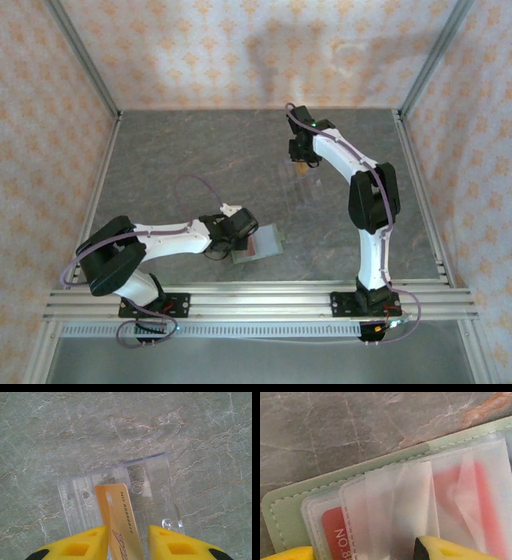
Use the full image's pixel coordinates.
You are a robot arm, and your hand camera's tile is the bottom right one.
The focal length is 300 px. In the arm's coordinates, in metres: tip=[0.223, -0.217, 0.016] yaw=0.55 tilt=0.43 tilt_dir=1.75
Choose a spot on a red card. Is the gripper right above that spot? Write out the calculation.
Red card: pixel (337, 542)
Where the gripper would land: (363, 547)
Gap right in the picture ≈ -0.008 m
Gap up in the picture ≈ 0.002 m
Picture right, in the arm's axes = (cos(yaw), sin(yaw)) = (cos(0.55), sin(0.55)) = (0.853, 0.523)
Picture up, in the arm's axes = (-sin(yaw), cos(yaw)) = (-0.523, 0.853)
Move = gap right · picture right + gap up · picture up = -0.008 · (0.853, 0.523) + 0.002 · (-0.523, 0.853) = (-0.008, -0.002) m
Goal = tip + move = (0.223, -0.217) + (-0.008, -0.002) = (0.215, -0.219) m
Length of the move = √((-0.008)² + (-0.002)²) = 0.008 m
Lined up (within 0.02 m)? 0.008 < 0.02, so yes
